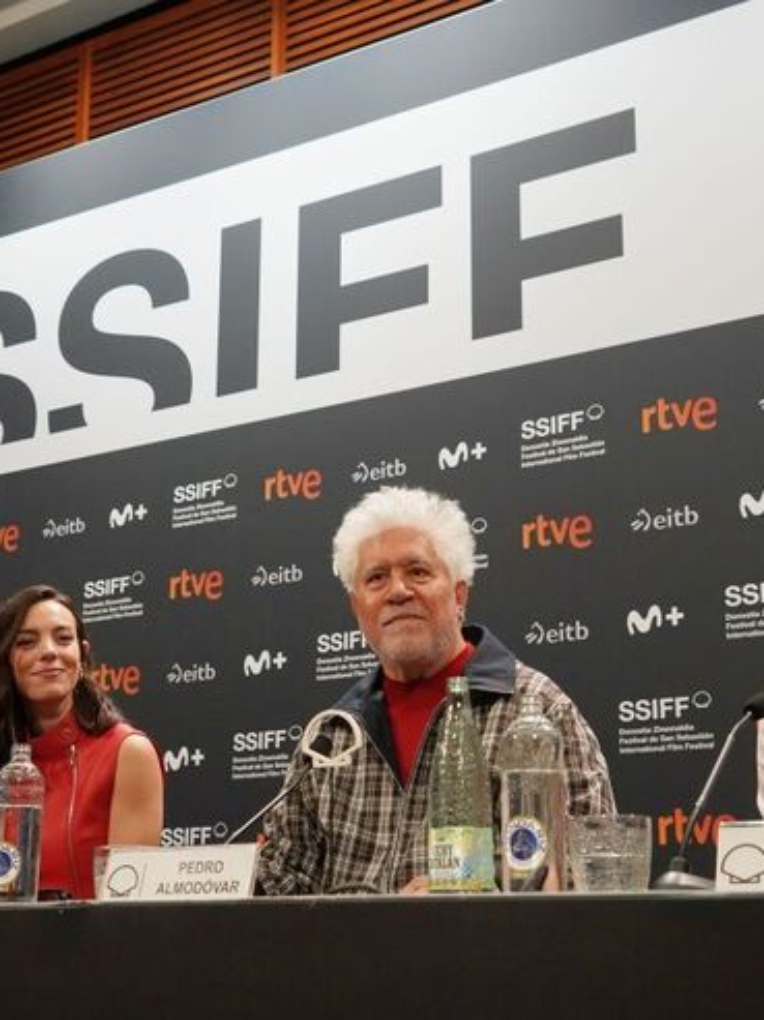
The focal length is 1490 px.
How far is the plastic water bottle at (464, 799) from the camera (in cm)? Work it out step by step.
Edge pixels: (456, 677), (461, 894)
Actual size ≈ 25.5 cm
Apparent size = √((461 − 456)² + (894 − 677)²) = 217 px
Depth = focal length × actual size / apparent size = 1490 × 25.5 / 217 = 175.1 cm
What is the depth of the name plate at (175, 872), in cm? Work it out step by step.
Edge pixels: (94, 877), (255, 872)
Actual size ≈ 18.2 cm
Apparent size = √((255 − 94)² + (877 − 872)²) = 161 px
Depth = focal length × actual size / apparent size = 1490 × 18.2 / 161 = 168.4 cm
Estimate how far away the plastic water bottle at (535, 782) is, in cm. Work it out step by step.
Edge pixels: (528, 697), (537, 891)
Actual size ≈ 22.3 cm
Apparent size = √((537 − 528)² + (891 − 697)²) = 194 px
Depth = focal length × actual size / apparent size = 1490 × 22.3 / 194 = 171.3 cm
